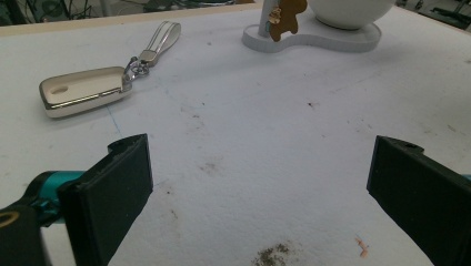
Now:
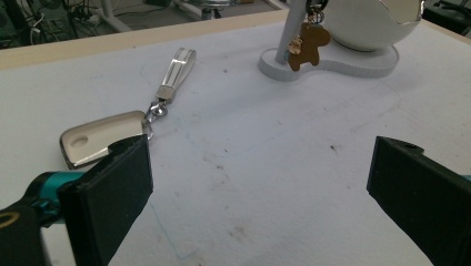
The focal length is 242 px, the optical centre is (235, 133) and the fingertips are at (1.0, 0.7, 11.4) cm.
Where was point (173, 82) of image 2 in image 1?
[156, 48]
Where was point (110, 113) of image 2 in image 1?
[91, 68]
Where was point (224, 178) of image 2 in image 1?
[200, 125]
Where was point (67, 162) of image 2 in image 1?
[45, 104]
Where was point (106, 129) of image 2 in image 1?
[86, 81]
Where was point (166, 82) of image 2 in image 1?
[149, 47]
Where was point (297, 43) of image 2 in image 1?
[276, 12]
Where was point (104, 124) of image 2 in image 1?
[86, 78]
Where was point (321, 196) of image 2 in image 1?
[295, 142]
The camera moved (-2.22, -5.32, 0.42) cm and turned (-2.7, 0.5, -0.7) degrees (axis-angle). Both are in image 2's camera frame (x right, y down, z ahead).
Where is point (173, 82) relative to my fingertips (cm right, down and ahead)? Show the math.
Same point in image 1: (156, 48)
Lens distortion: small
Without the rotation = (156, 48) rotated by (2.7, -0.5, 0.7) degrees = (153, 34)
Parallax in y = 34 - 82 = -48 px
Pixels from centre = 34 - 133 = -99 px
Depth = (focal length · move down - pixels from centre · move ahead) / parallax = (242 · (-5.32) - (-99) · 0.42) / (-48) = (-1287.44 - (-41.58)) / (-48) = -1245.86 / (-48) = 26.0 cm
Right of the camera = (x - centre x) · depth / focal length = (173 - 235) · 26.0 / 242 = -6.7 cm
Down from the camera = (y - centre y) · depth / focal length = (82 - 133) · 26.0 / 242 = -5.5 cm
Offset = (right, down, depth) - fingertips = (-6.7, -5.5, 26.0) - (1.0, 0.7, 11.4) = (-7.7, -6.2, 14.6) cm
Between the fingers? no
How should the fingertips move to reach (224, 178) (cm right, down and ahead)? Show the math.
Same point in image 1: (200, 125)
Lens distortion: small
Without the rotation = (200, 125) rotated by (2.7, -0.5, 0.7) degrees = (198, 113)
Parallax in y = 113 - 178 = -65 px
Pixels from centre = 113 - 133 = -20 px
Depth = (focal length · move down - pixels from centre · move ahead) / parallax = (242 · (-5.32) - (-20) · 0.42) / (-65) = (-1287.44 - (-8.4)) / (-65) = -1279.04 / (-65) = 19.7 cm
Right of the camera = (x - centre x) · depth / focal length = (224 - 235) · 19.7 / 242 = -0.9 cm
Down from the camera = (y - centre y) · depth / focal length = (178 - 133) · 19.7 / 242 = 3.7 cm
Offset = (right, down, depth) - fingertips = (-0.9, 3.7, 19.7) - (1.0, 0.7, 11.4) = (-1.9, 3.0, 8.3) cm
Between the fingers? no
